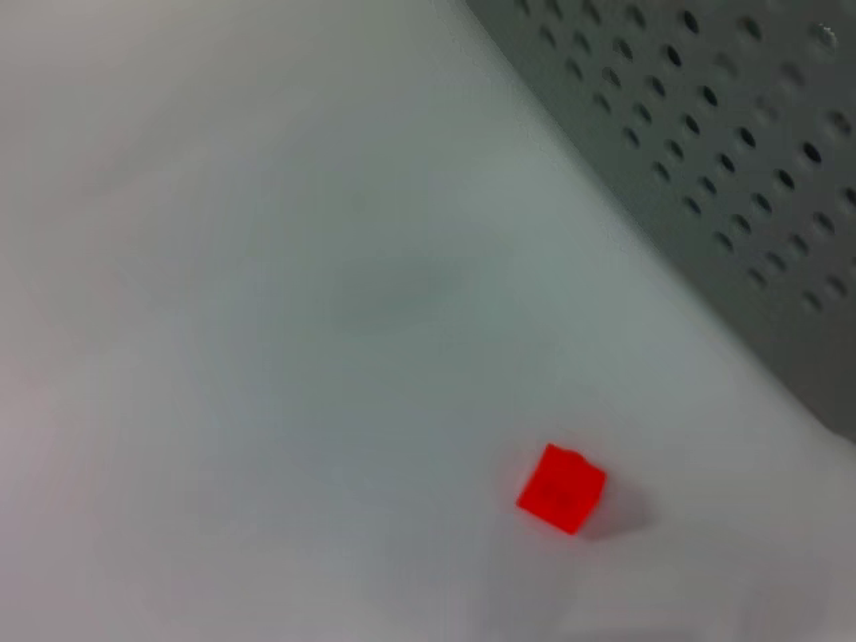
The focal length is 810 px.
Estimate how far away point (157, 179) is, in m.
0.227
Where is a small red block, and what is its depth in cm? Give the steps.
Position in the image: (563, 488)
Endpoints: (546, 521), (582, 456)
Size in pixels = sqrt((582 - 546)^2 + (521 - 456)^2) = 74 px
Physical size ≈ 1.8 cm
Distance from the camera = focal length * physical size / size in pixels = 810 * 1.8 / 74 = 19.7 cm
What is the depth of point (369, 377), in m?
0.212
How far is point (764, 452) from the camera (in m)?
0.207
